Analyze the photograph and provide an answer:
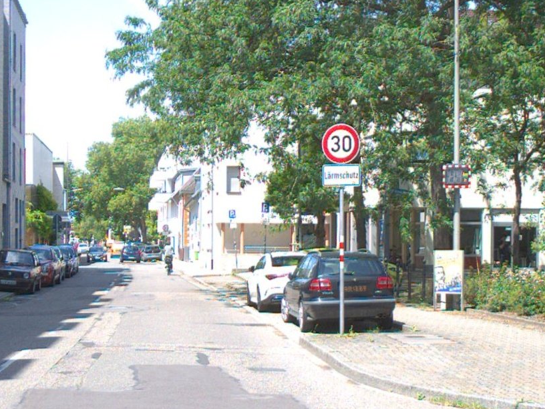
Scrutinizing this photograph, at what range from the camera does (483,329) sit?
60.2 ft

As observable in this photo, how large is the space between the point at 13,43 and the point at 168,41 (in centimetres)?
2851

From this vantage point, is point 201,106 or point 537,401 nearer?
point 537,401

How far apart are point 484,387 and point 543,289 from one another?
9636 millimetres

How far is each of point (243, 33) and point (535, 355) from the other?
57.1ft

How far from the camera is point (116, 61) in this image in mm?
36092

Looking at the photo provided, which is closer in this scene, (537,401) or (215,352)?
(537,401)

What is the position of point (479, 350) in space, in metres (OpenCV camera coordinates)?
(2.88, 1.94, 15.16)

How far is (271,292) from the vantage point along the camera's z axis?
26.0m

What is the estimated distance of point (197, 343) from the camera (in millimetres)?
17205

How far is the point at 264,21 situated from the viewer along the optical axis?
3161cm

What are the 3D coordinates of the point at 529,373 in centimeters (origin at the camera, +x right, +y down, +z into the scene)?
(302, 189, 1279)

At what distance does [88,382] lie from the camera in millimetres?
11958

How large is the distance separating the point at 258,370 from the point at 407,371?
1873 millimetres

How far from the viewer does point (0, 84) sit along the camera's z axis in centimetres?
5114

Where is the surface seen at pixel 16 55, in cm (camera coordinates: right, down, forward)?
(-1424, -788, 5958)

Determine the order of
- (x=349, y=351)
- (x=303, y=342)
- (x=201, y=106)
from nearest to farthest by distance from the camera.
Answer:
1. (x=349, y=351)
2. (x=303, y=342)
3. (x=201, y=106)

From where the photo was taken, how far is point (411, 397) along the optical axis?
11.5m

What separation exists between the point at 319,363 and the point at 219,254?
1968 inches

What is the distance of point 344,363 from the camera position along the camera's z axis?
13.9m

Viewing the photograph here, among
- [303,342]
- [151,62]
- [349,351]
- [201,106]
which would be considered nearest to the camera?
[349,351]

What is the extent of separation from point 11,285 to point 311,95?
587 inches
